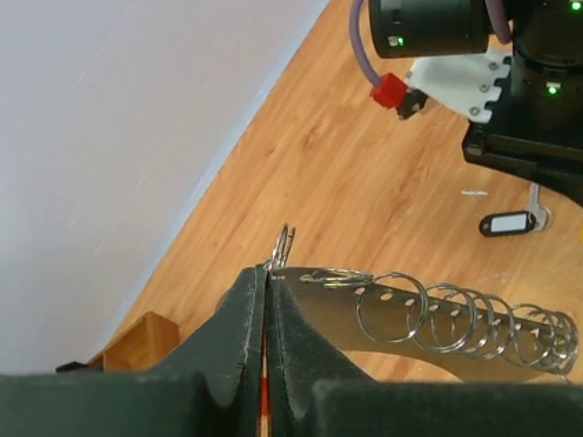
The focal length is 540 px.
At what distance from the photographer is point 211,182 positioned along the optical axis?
0.81m

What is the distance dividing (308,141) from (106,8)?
1.017 ft

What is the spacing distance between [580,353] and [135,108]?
0.60 meters

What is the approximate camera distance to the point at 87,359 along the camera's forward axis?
786 millimetres

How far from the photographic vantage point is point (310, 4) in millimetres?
853

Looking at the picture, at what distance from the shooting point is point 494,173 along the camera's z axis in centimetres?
51.2

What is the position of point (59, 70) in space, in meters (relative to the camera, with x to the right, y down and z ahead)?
(-0.292, -0.186, 0.664)

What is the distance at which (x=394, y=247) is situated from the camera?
0.54m

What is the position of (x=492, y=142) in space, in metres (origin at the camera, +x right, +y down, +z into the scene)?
(0.127, -0.048, 0.346)

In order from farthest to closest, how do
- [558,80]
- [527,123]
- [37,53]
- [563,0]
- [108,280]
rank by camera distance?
1. [108,280]
2. [37,53]
3. [527,123]
4. [558,80]
5. [563,0]

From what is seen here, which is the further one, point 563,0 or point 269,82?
point 269,82

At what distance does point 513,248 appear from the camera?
0.46 m

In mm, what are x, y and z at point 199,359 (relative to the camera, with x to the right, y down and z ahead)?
(-15, 23, 86)

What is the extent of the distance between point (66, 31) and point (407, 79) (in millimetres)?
478

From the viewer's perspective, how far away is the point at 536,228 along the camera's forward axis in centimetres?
45.7

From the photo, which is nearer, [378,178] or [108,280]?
[378,178]

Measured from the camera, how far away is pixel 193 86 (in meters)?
0.77

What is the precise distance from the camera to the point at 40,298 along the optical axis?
722mm

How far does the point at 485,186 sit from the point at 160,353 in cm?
40.7

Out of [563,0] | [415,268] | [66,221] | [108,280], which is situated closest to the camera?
[563,0]

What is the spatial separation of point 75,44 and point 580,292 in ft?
2.03

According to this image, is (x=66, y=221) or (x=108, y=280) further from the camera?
(x=108, y=280)

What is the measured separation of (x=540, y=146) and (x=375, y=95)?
0.389 feet
